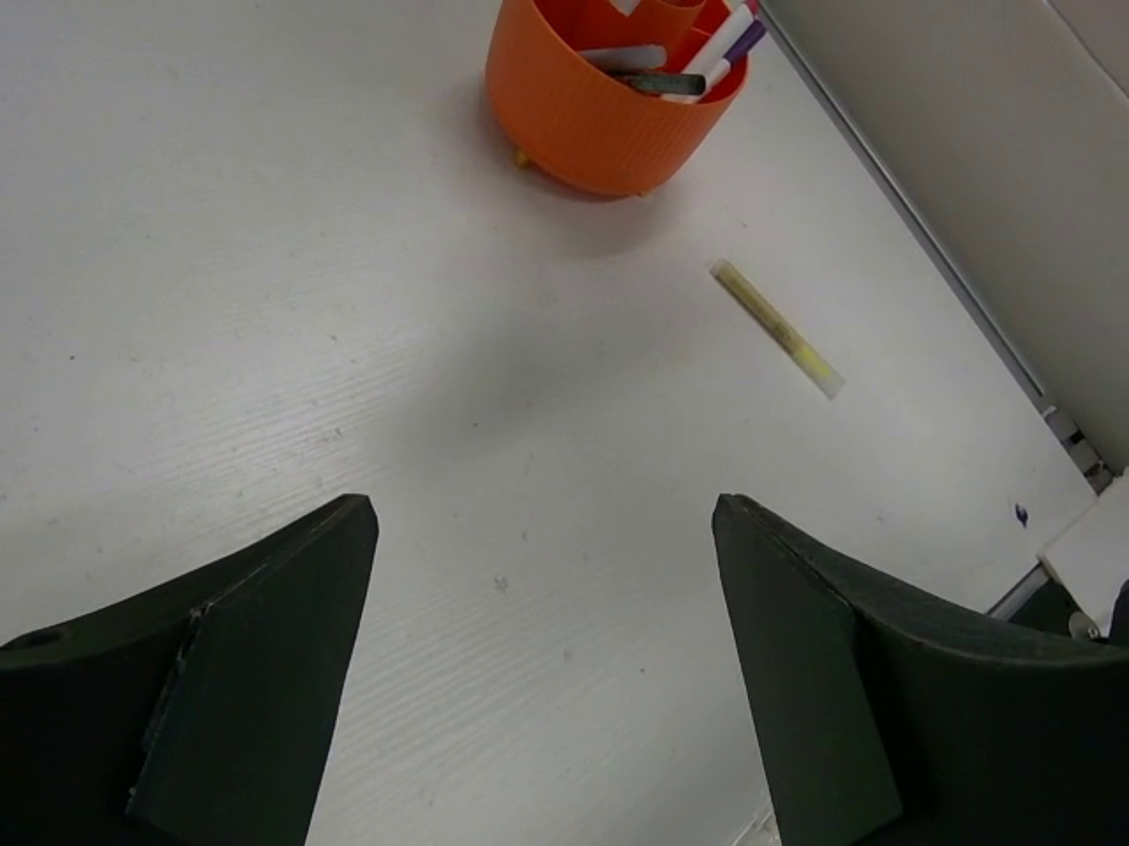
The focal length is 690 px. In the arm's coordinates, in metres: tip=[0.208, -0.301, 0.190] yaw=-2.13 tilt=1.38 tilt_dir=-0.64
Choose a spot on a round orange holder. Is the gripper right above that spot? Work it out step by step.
Round orange holder: at (609, 140)
Where the gripper would land: (402, 650)
Offset right in the picture ≈ 0.075 m
Offset up in the picture ≈ 0.274 m
Picture right, in the arm's axes = (cos(yaw), sin(yaw)) = (cos(-2.13), sin(-2.13)) = (-0.531, -0.848)
Picture up, in the arm's axes = (-sin(yaw), cos(yaw)) = (0.848, -0.531)
Move = offset right · picture right + offset up · picture up = 0.075 · (-0.531, -0.848) + 0.274 · (0.848, -0.531) = (0.193, -0.209) m
Goal = tip + move = (0.208, -0.301) + (0.193, -0.209) = (0.401, -0.510) m
Distance to move = √(0.193² + (-0.209)²) = 0.284 m
Lined up (within 0.02 m)? 0.284 ≥ 0.02, so no
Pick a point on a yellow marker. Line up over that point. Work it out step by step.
Yellow marker: at (727, 274)
Where the gripper would land: (402, 650)
Offset right in the picture ≈ 0.191 m
Offset up in the picture ≈ 0.259 m
Picture right, in the arm's axes = (cos(yaw), sin(yaw)) = (cos(-2.13), sin(-2.13)) = (-0.531, -0.848)
Picture up, in the arm's axes = (-sin(yaw), cos(yaw)) = (0.848, -0.531)
Move = offset right · picture right + offset up · picture up = 0.191 · (-0.531, -0.848) + 0.259 · (0.848, -0.531) = (0.118, -0.299) m
Goal = tip + move = (0.208, -0.301) + (0.118, -0.299) = (0.326, -0.600) m
Distance to move = √(0.118² + (-0.299)²) = 0.321 m
Already lined up (within 0.02 m)? 0.321 ≥ 0.02, so no
